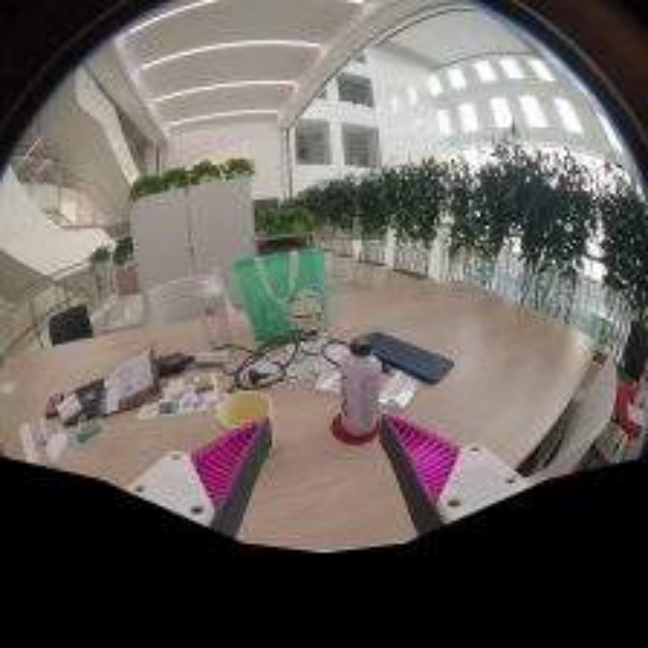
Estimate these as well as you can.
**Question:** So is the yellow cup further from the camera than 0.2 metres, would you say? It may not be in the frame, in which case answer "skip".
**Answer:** Yes

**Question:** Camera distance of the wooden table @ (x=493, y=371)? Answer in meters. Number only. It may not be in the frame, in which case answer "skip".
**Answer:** 0.539

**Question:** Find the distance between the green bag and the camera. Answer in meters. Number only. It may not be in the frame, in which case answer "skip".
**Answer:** 0.722

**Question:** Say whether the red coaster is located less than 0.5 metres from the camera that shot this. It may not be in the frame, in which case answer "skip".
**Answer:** Yes

